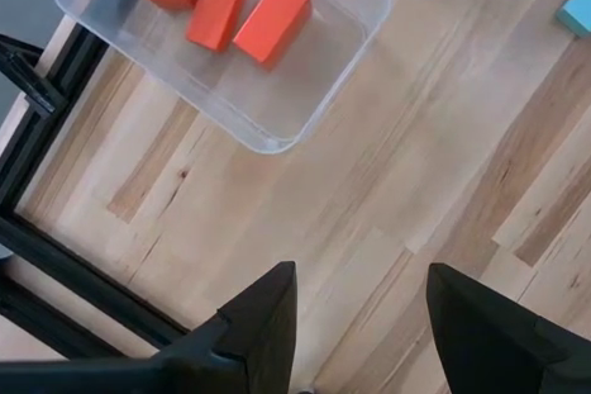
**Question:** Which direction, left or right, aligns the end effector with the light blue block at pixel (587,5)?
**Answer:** Right.

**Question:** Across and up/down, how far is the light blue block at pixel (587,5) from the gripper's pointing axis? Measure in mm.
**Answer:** Right: 183 millimeters and up: 98 millimeters.

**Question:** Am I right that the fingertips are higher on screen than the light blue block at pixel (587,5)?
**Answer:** No.

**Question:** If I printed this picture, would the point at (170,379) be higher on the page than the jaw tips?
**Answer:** No.

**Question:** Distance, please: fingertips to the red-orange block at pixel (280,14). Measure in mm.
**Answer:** 261 millimeters.

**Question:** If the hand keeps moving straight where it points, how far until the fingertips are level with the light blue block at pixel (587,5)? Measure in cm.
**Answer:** 25.1 centimeters.

